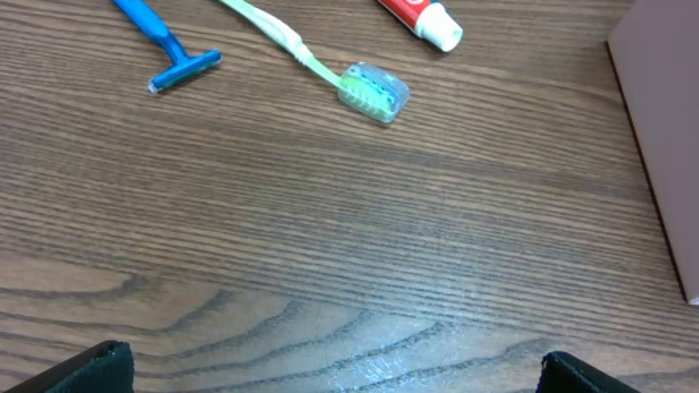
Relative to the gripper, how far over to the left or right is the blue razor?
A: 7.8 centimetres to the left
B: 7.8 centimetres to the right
A
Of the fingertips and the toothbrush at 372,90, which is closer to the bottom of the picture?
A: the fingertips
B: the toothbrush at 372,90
A
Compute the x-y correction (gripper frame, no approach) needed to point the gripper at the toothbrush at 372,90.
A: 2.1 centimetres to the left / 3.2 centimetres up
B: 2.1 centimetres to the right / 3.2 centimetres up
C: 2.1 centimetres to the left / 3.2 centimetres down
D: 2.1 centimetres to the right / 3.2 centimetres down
B
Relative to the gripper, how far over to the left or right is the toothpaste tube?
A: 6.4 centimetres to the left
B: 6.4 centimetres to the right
B
